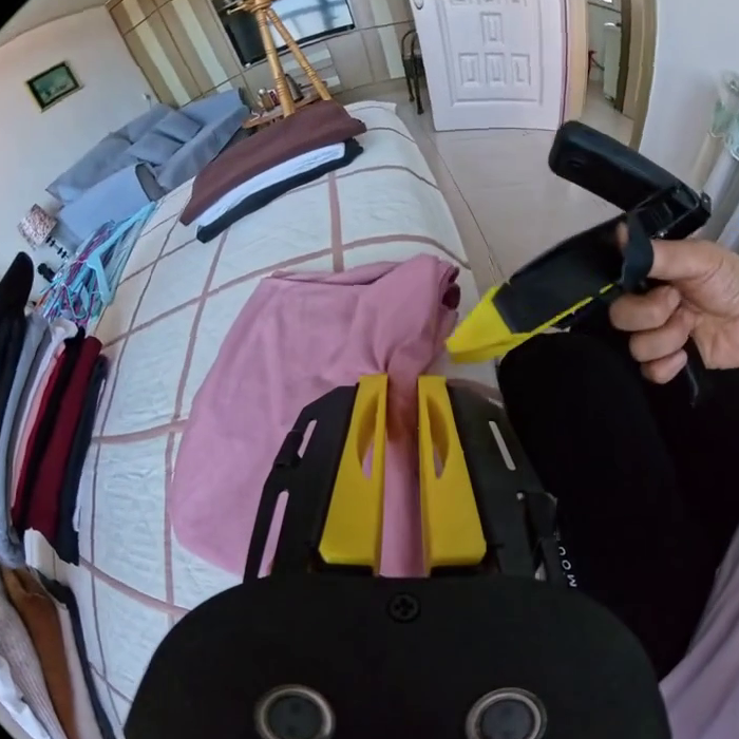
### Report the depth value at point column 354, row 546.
0.062 m

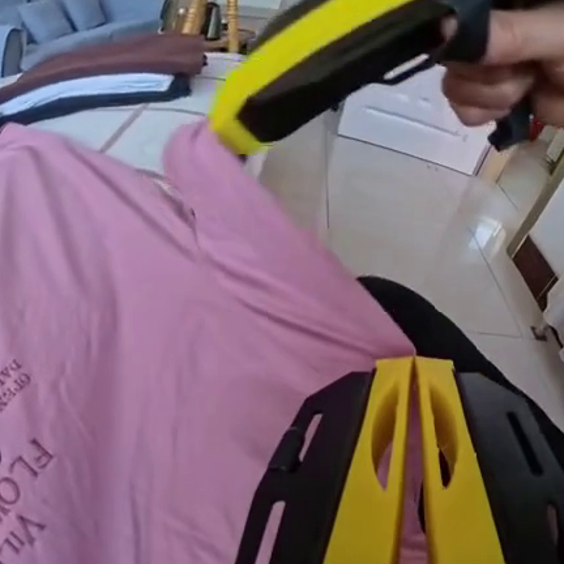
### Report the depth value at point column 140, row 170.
0.369 m

